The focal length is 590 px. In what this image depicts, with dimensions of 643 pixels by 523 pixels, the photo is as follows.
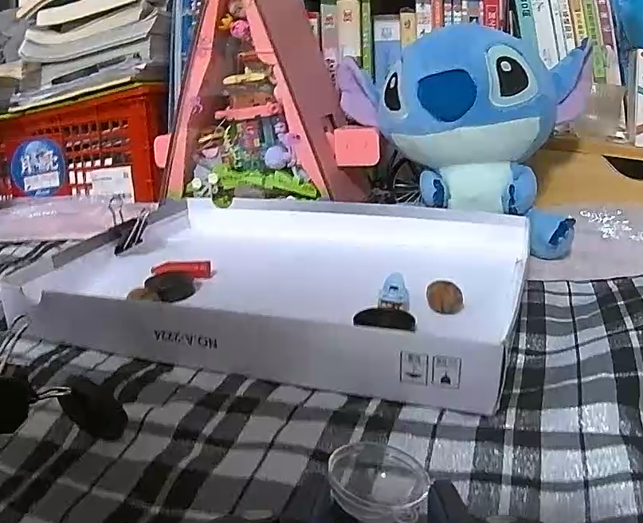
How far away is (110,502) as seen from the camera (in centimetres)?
19.7

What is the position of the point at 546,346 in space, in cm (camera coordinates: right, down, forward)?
(12.0, 4.4, 29.9)

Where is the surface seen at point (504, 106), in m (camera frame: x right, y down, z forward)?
(0.135, -0.120, 0.424)

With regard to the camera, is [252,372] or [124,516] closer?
[124,516]

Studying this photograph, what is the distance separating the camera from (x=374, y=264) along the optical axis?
41.4 cm

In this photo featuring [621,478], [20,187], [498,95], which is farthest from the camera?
[20,187]

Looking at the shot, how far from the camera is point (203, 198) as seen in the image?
0.524m

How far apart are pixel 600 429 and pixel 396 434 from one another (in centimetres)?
8.5

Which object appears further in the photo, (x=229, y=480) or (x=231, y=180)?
(x=231, y=180)

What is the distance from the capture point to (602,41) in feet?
1.744

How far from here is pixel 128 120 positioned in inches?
24.70

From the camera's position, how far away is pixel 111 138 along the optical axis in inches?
25.36

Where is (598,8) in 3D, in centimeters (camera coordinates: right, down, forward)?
(27.2, -27.0, 52.3)

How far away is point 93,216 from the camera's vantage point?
609 mm

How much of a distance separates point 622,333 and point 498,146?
208 millimetres

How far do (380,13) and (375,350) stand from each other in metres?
0.457

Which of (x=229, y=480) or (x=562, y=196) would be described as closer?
(x=229, y=480)

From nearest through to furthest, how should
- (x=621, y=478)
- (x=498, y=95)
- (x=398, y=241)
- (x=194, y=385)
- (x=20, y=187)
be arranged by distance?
1. (x=621, y=478)
2. (x=194, y=385)
3. (x=498, y=95)
4. (x=398, y=241)
5. (x=20, y=187)

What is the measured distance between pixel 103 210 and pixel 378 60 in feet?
1.094

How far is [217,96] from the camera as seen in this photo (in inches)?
20.47

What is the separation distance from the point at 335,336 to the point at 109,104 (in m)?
0.495

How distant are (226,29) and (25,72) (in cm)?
29.4

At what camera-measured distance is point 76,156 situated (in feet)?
2.195
